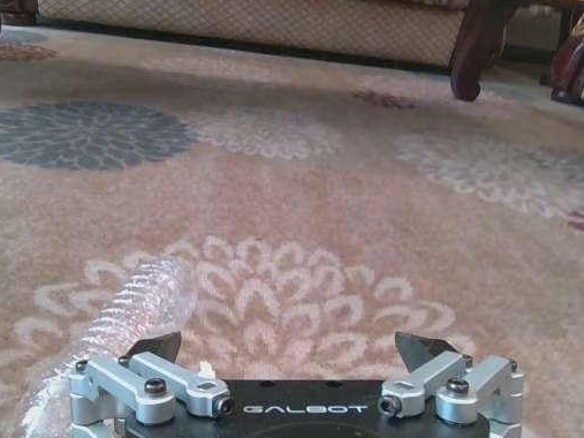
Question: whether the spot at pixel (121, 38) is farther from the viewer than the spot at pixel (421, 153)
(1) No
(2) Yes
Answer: 2

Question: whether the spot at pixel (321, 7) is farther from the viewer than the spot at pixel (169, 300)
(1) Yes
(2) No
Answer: 1

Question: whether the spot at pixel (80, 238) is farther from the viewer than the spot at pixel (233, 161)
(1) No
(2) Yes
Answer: 1

